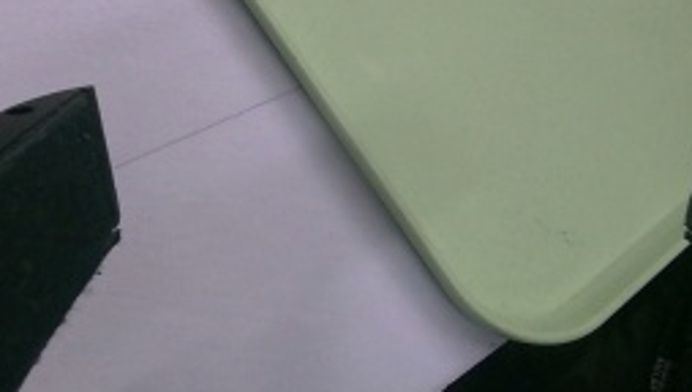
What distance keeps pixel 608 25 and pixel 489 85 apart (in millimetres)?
72

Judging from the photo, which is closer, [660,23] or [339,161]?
[339,161]

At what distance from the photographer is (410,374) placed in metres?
0.175

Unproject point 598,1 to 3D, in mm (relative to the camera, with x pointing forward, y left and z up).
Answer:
(248, -109, 85)

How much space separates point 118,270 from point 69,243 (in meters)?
0.092

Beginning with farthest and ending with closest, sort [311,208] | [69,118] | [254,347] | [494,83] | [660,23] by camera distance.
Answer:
[660,23] → [494,83] → [311,208] → [254,347] → [69,118]

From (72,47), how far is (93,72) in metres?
0.011

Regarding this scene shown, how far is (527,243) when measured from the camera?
0.196m

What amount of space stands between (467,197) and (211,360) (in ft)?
0.313

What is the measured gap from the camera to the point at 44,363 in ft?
0.502

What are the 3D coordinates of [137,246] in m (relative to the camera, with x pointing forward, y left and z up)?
(0.169, 0.059, -0.014)

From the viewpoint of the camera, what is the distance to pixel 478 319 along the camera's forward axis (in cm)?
17.6

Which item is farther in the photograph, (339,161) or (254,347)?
(339,161)

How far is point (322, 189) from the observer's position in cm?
19.1

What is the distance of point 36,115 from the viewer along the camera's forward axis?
0.076 meters

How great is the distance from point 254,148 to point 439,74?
0.074 m

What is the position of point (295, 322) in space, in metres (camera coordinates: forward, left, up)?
(0.172, 0.014, -0.036)

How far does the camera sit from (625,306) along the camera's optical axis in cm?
25.2

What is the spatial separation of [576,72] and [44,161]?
208 mm

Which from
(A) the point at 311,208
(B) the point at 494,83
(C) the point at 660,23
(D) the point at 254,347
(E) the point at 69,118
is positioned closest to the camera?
(E) the point at 69,118

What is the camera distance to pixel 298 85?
0.203 metres

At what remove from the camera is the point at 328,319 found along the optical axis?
175 millimetres

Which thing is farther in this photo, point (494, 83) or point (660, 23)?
point (660, 23)
